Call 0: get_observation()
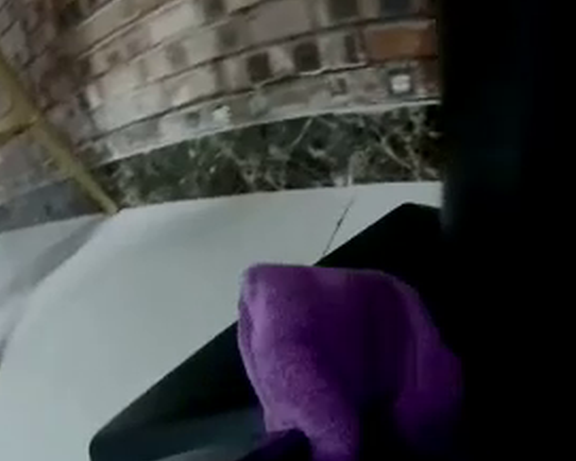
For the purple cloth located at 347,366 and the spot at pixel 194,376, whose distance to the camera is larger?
the spot at pixel 194,376

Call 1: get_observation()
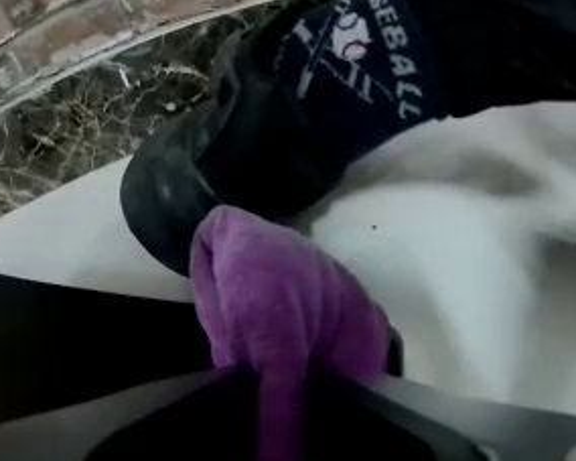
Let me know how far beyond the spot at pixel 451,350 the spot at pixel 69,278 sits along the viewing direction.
83 mm

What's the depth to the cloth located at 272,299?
101 mm

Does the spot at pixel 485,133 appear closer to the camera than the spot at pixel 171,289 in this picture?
no

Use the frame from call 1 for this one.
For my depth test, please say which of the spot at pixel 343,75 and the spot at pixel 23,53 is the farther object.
the spot at pixel 23,53

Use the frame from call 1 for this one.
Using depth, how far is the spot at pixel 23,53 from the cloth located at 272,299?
376 mm

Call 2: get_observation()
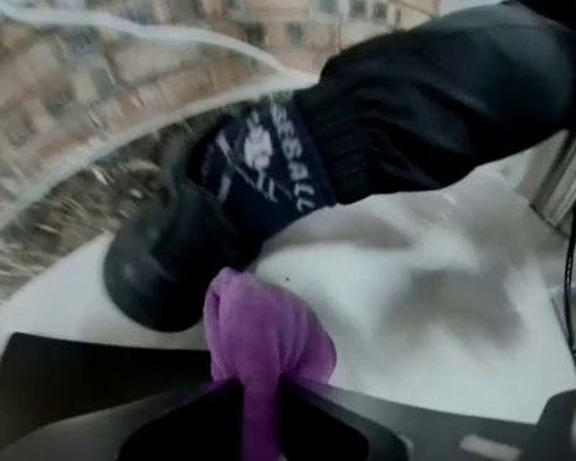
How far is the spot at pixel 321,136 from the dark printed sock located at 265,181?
41 mm

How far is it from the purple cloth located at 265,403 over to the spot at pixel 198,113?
356 mm

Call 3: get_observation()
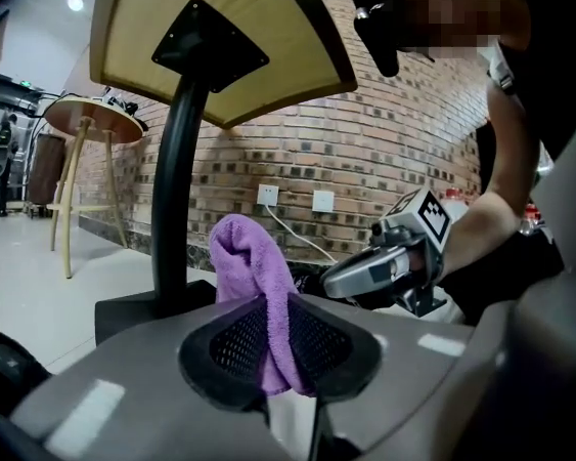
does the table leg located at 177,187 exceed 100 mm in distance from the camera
yes

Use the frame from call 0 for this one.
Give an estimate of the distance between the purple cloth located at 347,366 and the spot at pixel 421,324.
32 mm

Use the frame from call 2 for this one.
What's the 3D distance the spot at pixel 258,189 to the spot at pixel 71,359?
229 mm

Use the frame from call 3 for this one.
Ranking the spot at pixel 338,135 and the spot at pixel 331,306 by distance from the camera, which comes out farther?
the spot at pixel 338,135

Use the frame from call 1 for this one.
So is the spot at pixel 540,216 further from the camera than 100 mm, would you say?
yes

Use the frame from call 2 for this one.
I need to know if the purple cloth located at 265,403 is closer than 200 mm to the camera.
yes

